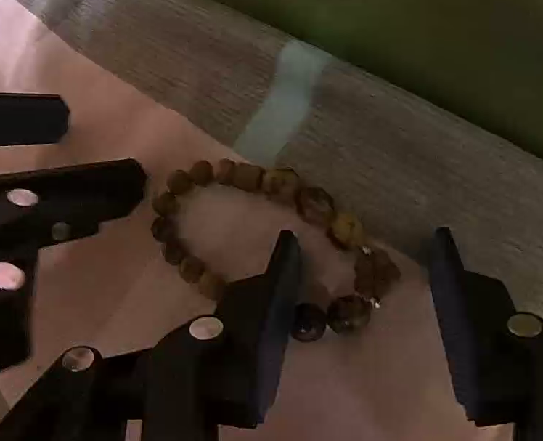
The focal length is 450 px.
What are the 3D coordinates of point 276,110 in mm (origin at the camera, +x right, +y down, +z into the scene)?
(1, -35, 142)

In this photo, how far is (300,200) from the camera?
13.1cm

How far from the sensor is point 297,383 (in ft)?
0.399

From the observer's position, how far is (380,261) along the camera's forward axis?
0.122 meters

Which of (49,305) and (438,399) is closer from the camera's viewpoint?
(438,399)

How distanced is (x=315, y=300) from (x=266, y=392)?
0.159ft

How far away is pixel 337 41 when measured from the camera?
129 millimetres

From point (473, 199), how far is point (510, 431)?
0.070 meters

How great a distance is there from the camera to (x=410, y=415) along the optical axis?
0.367 feet

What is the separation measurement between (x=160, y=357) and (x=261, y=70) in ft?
0.332

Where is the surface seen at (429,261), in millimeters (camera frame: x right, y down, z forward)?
(43, 12, 118)

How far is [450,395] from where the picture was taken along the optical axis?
0.110 m

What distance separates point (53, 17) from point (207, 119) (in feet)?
0.366

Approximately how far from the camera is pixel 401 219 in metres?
0.125

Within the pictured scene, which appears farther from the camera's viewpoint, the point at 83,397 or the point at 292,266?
the point at 292,266

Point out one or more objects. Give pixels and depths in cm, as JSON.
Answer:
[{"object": "green box", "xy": [447, 35], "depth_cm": 9.2}]

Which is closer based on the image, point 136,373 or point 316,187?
point 136,373

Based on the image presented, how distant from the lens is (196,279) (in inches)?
5.29
